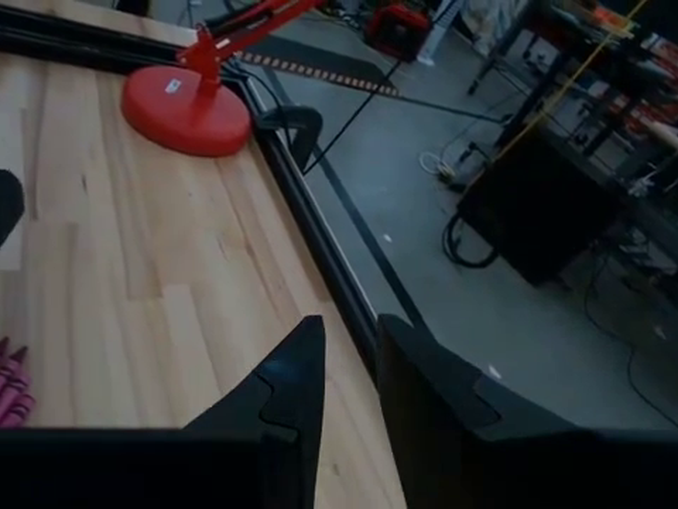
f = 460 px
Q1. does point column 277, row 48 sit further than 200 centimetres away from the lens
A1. yep

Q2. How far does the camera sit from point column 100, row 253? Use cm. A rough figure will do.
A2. 35 centimetres

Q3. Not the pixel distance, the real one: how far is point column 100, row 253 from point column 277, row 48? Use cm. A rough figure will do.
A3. 285 centimetres

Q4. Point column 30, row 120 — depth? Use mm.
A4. 413 millimetres

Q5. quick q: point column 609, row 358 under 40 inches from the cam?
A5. nope

